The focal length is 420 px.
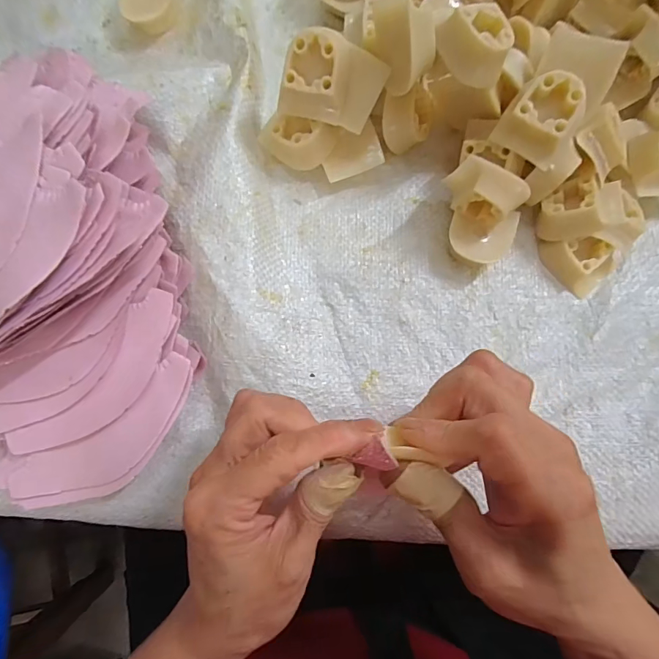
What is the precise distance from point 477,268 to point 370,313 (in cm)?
7.7

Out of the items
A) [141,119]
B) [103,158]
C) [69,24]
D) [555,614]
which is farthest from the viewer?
[69,24]

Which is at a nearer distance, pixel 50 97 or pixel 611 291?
pixel 50 97

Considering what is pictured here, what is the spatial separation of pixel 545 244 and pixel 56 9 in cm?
37.9

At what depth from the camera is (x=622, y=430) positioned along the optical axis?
27.1cm

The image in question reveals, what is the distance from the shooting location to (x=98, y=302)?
0.729 feet

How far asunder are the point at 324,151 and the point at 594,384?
22.6 cm

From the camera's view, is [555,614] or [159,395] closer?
[555,614]

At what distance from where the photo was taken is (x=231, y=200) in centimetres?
25.8

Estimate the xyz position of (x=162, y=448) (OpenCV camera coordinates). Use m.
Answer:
(-0.099, 0.071, 0.235)

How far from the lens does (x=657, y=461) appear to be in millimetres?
265

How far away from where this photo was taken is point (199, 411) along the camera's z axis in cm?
24.6

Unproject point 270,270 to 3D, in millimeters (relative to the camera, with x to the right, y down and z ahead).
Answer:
(-38, -36, 263)

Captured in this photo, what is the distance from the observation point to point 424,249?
28.9cm

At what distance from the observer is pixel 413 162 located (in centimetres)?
30.2

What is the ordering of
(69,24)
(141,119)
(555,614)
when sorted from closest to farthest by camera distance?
(555,614) < (141,119) < (69,24)

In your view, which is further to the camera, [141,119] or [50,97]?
[141,119]

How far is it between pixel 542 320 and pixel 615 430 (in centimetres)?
8.0

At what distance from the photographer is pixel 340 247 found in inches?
11.15

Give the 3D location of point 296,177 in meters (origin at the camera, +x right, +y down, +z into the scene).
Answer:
(-0.024, -0.101, 0.291)

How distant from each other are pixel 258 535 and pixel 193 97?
0.271 meters

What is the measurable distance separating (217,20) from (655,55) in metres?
0.279

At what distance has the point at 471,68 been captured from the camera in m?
0.243
